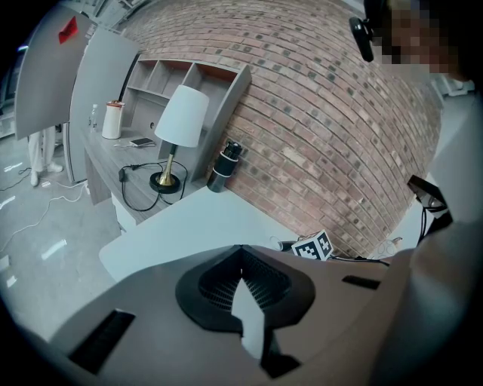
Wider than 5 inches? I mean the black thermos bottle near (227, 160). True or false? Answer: False
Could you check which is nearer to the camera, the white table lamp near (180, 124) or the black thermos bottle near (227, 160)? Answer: The white table lamp
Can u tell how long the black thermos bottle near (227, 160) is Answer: ~9.9 inches
